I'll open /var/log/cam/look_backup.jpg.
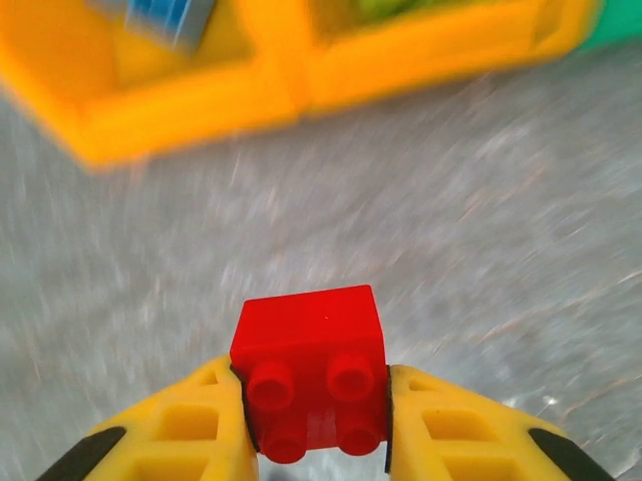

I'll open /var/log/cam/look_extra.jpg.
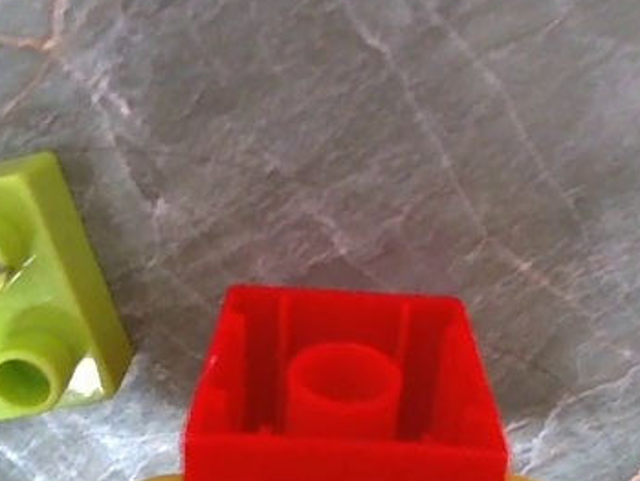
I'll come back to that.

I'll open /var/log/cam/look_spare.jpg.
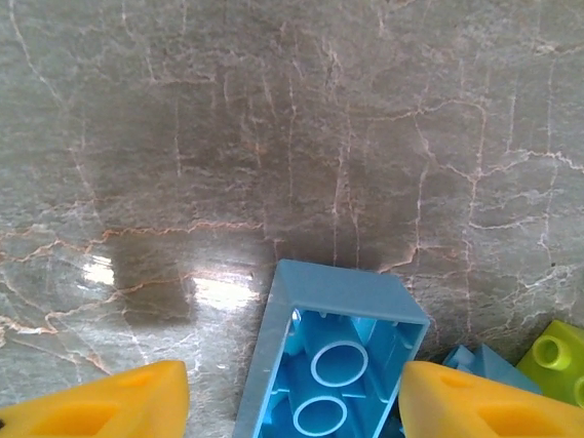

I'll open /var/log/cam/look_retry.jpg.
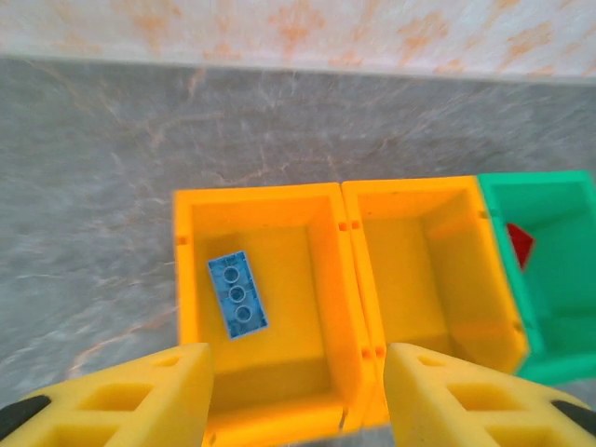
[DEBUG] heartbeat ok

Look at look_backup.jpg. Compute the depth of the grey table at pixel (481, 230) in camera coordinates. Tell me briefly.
The grey table at pixel (481, 230) sits about 8.0 in away.
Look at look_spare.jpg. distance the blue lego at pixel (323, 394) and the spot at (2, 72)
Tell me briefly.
I get 3.8 in.
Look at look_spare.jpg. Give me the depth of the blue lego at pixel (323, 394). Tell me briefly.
About 3.8 in from the camera.
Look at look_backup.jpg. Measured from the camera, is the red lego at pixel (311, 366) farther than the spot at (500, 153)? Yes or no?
no
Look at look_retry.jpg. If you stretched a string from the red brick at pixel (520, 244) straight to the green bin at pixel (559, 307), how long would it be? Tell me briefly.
Roughly 2.9 in in a straight line.
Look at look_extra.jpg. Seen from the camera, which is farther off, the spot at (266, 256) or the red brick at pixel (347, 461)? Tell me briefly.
I'd go with the spot at (266, 256).
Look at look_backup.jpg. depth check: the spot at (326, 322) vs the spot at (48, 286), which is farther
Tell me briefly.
It would be the spot at (48, 286).
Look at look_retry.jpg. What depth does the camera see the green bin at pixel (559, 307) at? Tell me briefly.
I'd say 14.1 in.
